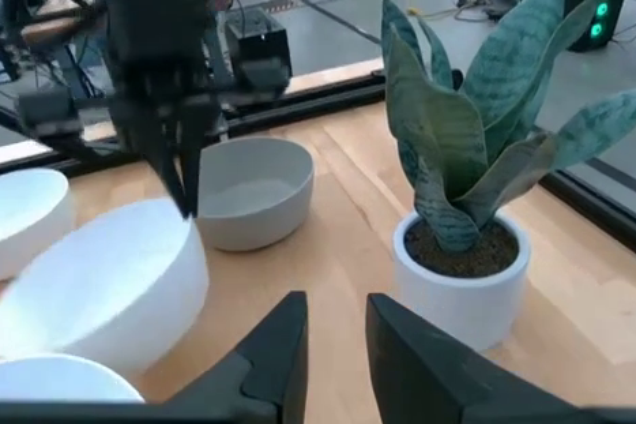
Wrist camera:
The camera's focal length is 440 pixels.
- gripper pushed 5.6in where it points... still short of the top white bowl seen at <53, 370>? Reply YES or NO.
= NO
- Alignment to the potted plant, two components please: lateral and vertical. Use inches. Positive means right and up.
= +3.5, +0.8
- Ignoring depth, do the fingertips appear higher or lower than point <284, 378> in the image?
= higher
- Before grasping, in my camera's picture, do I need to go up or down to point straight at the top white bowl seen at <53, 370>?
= down
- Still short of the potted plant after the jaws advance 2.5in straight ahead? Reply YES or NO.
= YES
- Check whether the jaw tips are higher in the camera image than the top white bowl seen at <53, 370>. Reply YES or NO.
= YES
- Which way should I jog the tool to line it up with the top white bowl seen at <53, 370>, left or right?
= left
